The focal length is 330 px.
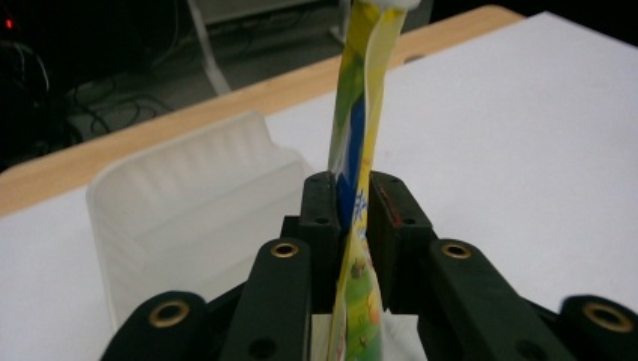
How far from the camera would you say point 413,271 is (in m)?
0.08

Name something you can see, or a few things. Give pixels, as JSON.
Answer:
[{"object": "pouch", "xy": [360, 119]}, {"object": "tray", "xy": [187, 203]}]
